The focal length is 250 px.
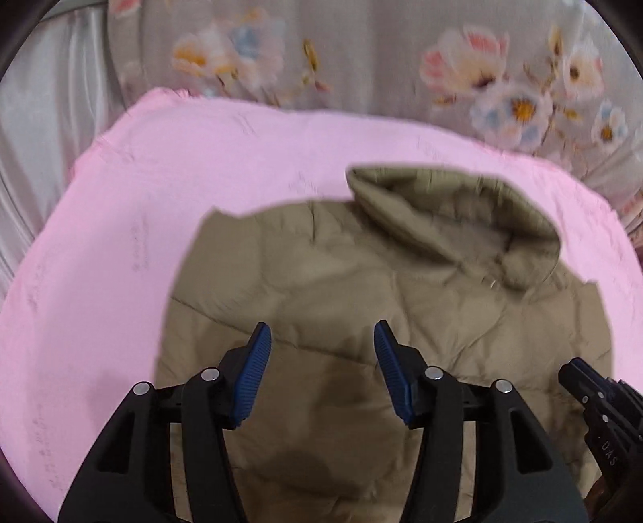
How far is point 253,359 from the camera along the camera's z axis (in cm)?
9.0

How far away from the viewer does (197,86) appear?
0.43 metres

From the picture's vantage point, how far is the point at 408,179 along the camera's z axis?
0.24 m

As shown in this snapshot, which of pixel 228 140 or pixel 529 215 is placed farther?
pixel 228 140

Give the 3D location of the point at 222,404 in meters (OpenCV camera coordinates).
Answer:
(-0.032, 0.045, 0.065)

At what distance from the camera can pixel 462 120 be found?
0.42 meters

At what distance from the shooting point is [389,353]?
0.297 ft

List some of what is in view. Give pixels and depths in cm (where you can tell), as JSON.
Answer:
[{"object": "pink sheet", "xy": [120, 225], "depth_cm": 24.9}, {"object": "tan quilted puffer jacket", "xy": [361, 305]}]

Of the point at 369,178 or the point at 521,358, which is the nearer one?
the point at 521,358

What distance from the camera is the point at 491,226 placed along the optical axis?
262mm

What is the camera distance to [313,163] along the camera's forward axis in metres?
0.35

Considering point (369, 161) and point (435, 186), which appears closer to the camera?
point (435, 186)

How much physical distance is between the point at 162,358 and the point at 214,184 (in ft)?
0.77

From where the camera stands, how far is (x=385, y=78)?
0.38 metres

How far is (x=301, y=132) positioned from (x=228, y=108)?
0.560 ft

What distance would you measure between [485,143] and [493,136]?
29 mm

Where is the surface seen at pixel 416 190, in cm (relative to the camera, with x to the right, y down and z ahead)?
(10.1, -7.7, 24.5)

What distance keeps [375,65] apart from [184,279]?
1.571 feet
